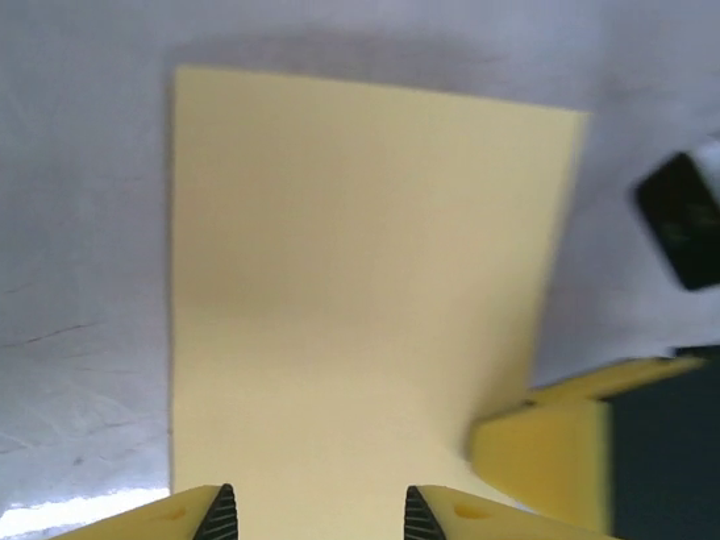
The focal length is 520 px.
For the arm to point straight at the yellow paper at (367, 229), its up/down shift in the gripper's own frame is 0.028 m up.
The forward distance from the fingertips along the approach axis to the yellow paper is 0.080 m.
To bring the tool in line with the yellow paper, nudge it right.
